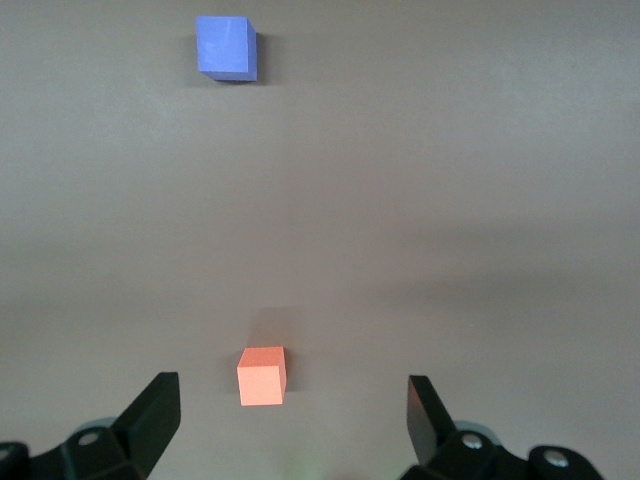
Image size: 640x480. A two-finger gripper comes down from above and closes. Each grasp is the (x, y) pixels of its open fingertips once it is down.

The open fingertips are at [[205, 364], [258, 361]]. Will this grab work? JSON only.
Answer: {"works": false, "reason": "finger_hits_object"}

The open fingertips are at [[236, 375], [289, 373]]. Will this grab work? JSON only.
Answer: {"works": true}

